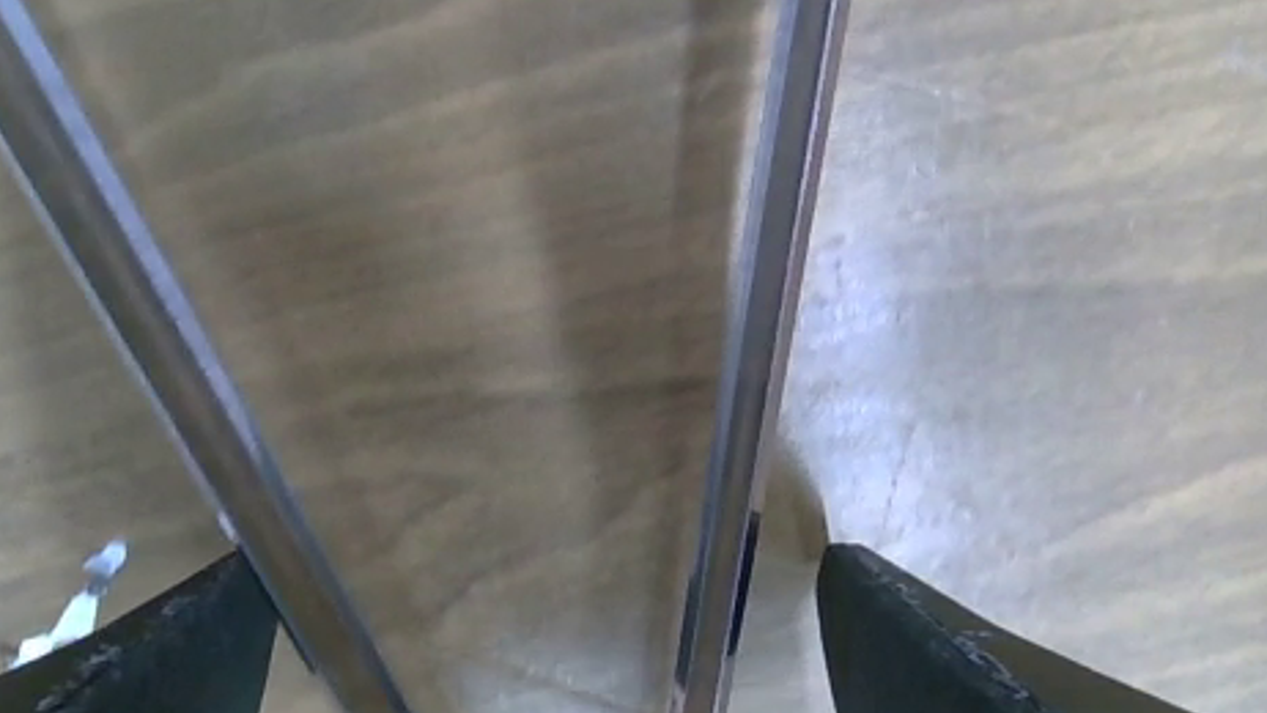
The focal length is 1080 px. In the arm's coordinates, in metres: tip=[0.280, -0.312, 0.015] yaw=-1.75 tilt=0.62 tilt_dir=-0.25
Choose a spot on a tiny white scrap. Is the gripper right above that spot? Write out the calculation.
Tiny white scrap: at (102, 566)
Spot straight below the gripper: (539, 560)
Offset right in the picture ≈ -0.063 m
Offset up in the picture ≈ 0.001 m
Picture right, in the arm's axes = (cos(yaw), sin(yaw)) = (cos(-1.75), sin(-1.75)) = (-0.178, -0.984)
Picture up, in the arm's axes = (-sin(yaw), cos(yaw)) = (0.984, -0.178)
Move = offset right × picture right + offset up × picture up = -0.063 × (-0.178, -0.984) + 0.001 × (0.984, -0.178) = (0.012, 0.062) m
Target = tip + move = (0.280, -0.312) + (0.012, 0.062) = (0.292, -0.250) m
Distance to move = √(0.012² + 0.062²) = 0.063 m
Lined up (within 0.02 m)? 0.063 ≥ 0.02, so no
